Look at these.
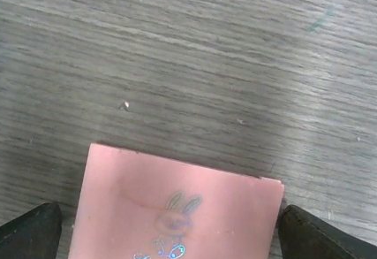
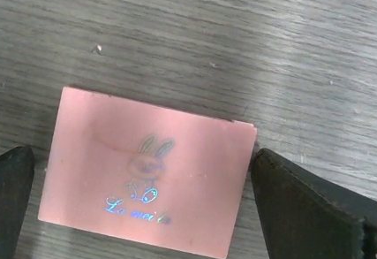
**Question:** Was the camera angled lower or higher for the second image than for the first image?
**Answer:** Lower

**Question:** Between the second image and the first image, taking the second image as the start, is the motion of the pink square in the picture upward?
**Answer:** No

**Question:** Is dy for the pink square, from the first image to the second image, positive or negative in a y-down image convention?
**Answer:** Negative

